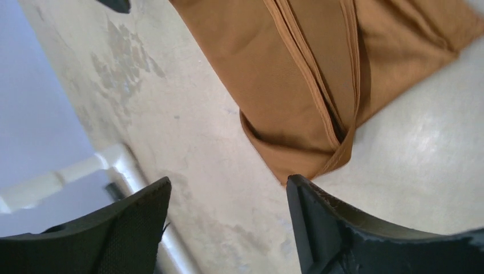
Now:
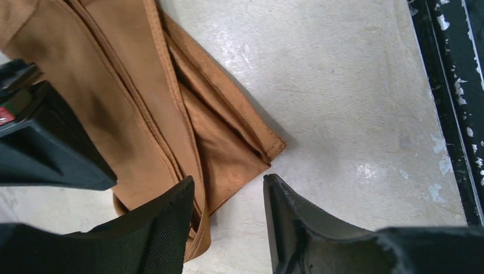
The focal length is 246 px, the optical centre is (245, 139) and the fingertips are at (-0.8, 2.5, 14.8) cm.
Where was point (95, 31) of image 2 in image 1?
out of view
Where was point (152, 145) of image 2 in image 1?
[291, 53]
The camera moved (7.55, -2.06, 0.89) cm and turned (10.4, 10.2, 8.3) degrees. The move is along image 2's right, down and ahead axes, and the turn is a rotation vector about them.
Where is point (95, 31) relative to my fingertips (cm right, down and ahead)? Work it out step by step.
Match in image 1: out of view, so can't triangulate
Estimated depth ≈ 18.6 cm
Right of the camera ≈ -11.5 cm
Down from the camera ≈ -8.3 cm
From the fingertips = (right, down, depth) − fingertips = (-11.5, -8.3, 18.6) − (-0.8, 2.5, 14.8) = (-10.7, -10.8, 3.8) cm
Is that point where the fingertips would close? no
